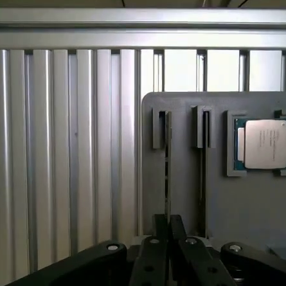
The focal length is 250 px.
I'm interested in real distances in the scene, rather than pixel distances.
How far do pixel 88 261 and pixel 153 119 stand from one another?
0.481 ft

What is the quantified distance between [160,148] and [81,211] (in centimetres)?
9.6

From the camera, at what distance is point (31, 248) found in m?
0.239

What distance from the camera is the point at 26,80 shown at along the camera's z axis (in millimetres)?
237

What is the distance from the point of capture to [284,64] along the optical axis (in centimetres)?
23.6

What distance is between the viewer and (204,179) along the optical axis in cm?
22.1

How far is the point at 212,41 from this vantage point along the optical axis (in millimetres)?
234

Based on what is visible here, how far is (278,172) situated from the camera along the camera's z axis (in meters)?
0.223

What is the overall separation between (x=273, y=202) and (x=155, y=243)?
16.7cm

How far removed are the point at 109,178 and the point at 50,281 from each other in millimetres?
160

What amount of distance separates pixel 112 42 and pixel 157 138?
10.0 cm

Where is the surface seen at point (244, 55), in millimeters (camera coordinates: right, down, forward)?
(96, -82, 237)

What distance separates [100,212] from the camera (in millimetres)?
237

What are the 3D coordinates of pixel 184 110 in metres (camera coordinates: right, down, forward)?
(0.038, -0.029, 0.228)

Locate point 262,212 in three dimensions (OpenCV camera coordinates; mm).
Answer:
(110, 64, 228)

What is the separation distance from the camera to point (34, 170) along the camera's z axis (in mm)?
239

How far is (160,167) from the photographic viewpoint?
22.9 cm
